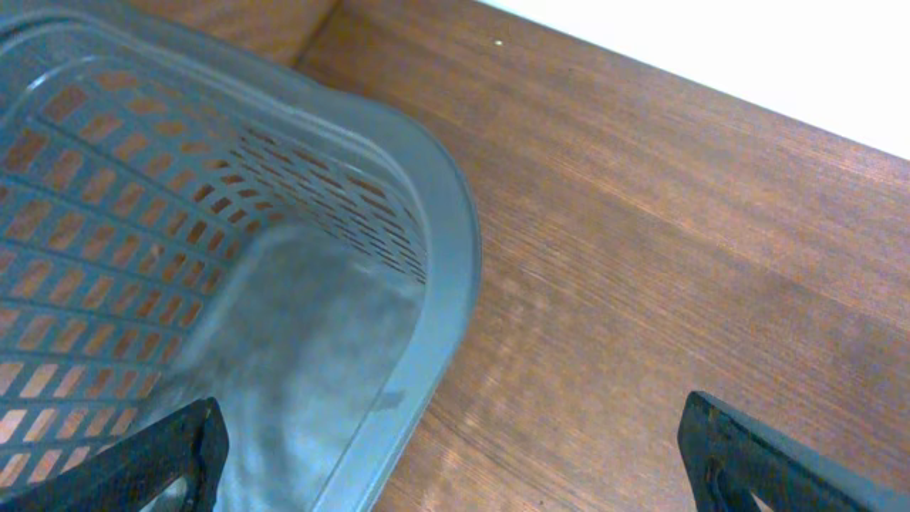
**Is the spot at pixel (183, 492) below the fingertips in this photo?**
yes

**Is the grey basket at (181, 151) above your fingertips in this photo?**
yes

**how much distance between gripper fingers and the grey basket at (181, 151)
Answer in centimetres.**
34.8 centimetres

